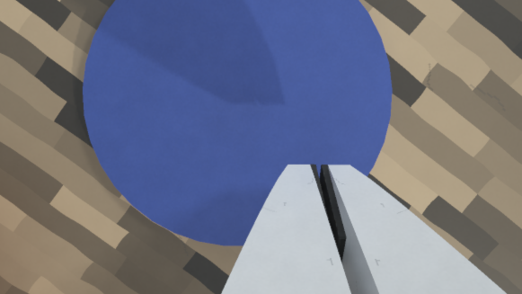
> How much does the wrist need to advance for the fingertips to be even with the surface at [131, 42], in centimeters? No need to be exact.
Roughly 3cm.
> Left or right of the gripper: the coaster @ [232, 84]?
Left.
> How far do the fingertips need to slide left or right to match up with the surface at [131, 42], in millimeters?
Left: 57mm.
